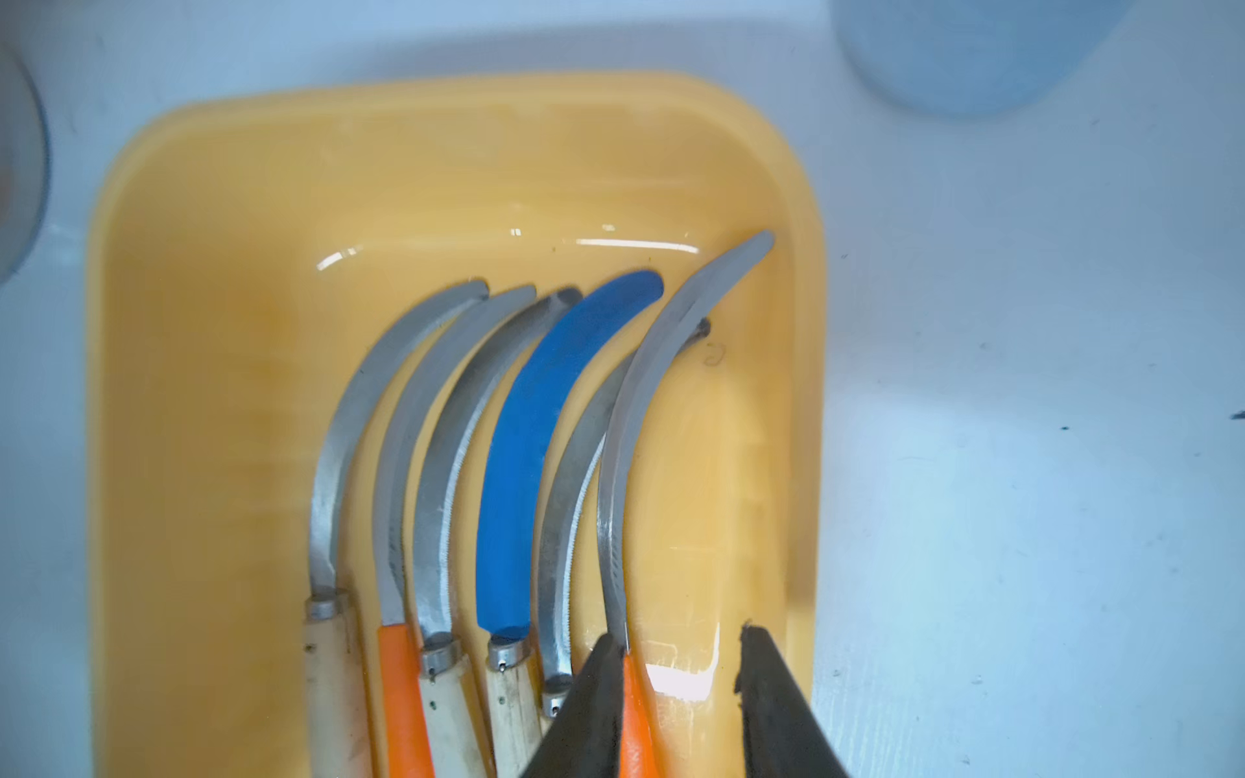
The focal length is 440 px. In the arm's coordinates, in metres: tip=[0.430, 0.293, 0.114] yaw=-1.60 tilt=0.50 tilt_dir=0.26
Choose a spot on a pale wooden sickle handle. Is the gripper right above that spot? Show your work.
Pale wooden sickle handle: at (339, 738)
Where the gripper would land: (678, 531)
Offset right in the picture ≈ -0.151 m
Offset up in the picture ≈ -0.091 m
Picture right, in the arm's axes = (cos(yaw), sin(yaw)) = (cos(-1.60), sin(-1.60)) = (-0.029, -1.000)
Picture up, in the arm's axes = (-sin(yaw), cos(yaw)) = (1.000, -0.029)
Move = offset right × picture right + offset up × picture up = -0.151 × (-0.029, -1.000) + (-0.091) × (1.000, -0.029) = (-0.087, 0.154) m
Goal = tip + move = (0.430, 0.293) + (-0.087, 0.154) = (0.343, 0.447) m
Distance to move = √((-0.087)² + 0.154²) = 0.177 m
Lined up (within 0.02 m)? 0.177 ≥ 0.02, so no
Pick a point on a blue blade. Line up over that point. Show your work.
Blue blade: at (611, 306)
Where the gripper would land: (678, 531)
Offset right in the picture ≈ -0.027 m
Offset up in the picture ≈ 0.086 m
Picture right, in the arm's axes = (cos(yaw), sin(yaw)) = (cos(-1.60), sin(-1.60)) = (-0.029, -1.000)
Picture up, in the arm's axes = (-sin(yaw), cos(yaw)) = (1.000, -0.029)
Move = offset right × picture right + offset up × picture up = -0.027 × (-0.029, -1.000) + 0.086 × (1.000, -0.029) = (0.087, 0.025) m
Goal = tip + move = (0.430, 0.293) + (0.087, 0.025) = (0.517, 0.318) m
Distance to move = √(0.087² + 0.025²) = 0.091 m
Already lined up (within 0.02 m)? 0.091 ≥ 0.02, so no
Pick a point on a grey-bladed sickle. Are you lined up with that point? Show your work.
Grey-bladed sickle: at (447, 303)
Where the gripper would land: (678, 531)
Offset right in the picture ≈ -0.098 m
Offset up in the picture ≈ 0.089 m
Picture right, in the arm's axes = (cos(yaw), sin(yaw)) = (cos(-1.60), sin(-1.60)) = (-0.029, -1.000)
Picture up, in the arm's axes = (-sin(yaw), cos(yaw)) = (1.000, -0.029)
Move = offset right × picture right + offset up × picture up = -0.098 × (-0.029, -1.000) + 0.089 × (1.000, -0.029) = (0.092, 0.095) m
Goal = tip + move = (0.430, 0.293) + (0.092, 0.095) = (0.522, 0.388) m
Distance to move = √(0.092² + 0.095²) = 0.132 m
Lined up (within 0.02 m)? 0.132 ≥ 0.02, so no
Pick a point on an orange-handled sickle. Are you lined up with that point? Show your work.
Orange-handled sickle: at (399, 660)
Where the gripper would land: (678, 531)
Offset right in the picture ≈ -0.123 m
Offset up in the picture ≈ -0.058 m
Picture right, in the arm's axes = (cos(yaw), sin(yaw)) = (cos(-1.60), sin(-1.60)) = (-0.029, -1.000)
Picture up, in the arm's axes = (-sin(yaw), cos(yaw)) = (1.000, -0.029)
Move = offset right × picture right + offset up × picture up = -0.123 × (-0.029, -1.000) + (-0.058) × (1.000, -0.029) = (-0.054, 0.125) m
Goal = tip + move = (0.430, 0.293) + (-0.054, 0.125) = (0.376, 0.418) m
Distance to move = √((-0.054)² + 0.125²) = 0.136 m
Lined up (within 0.02 m)? 0.136 ≥ 0.02, so no
